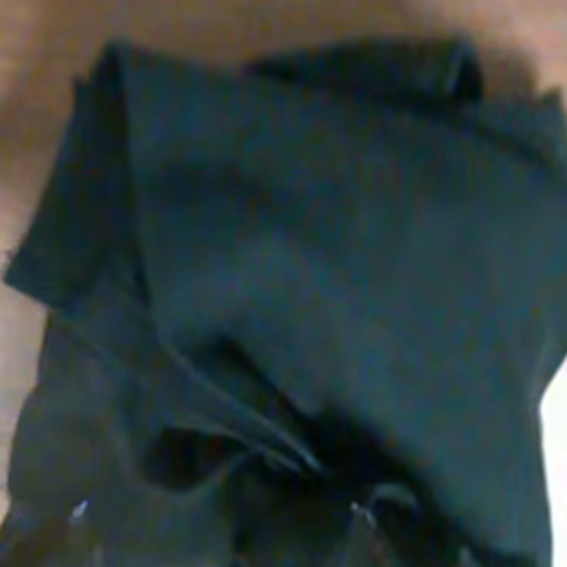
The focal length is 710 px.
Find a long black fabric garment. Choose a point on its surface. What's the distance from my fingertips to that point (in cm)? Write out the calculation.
Where the fingertips would meet: at (220, 538), depth ≈ 9.5 cm
Long black fabric garment: at (311, 259), depth ≈ 23.4 cm
Forward = object depth - fingertip depth = 23.4 - 9.5 = 13.9 cm
Right of the fingertips ≈ 3.0 cm
Down from the fingertips ≈ -4.1 cm
Straight-line distance = √(forward² + right² + down²) = √(13.9² + 3.0² + (-4.1)²) = 14.8 cm
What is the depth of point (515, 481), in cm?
23.8
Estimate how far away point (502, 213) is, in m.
0.233
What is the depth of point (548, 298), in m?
0.242
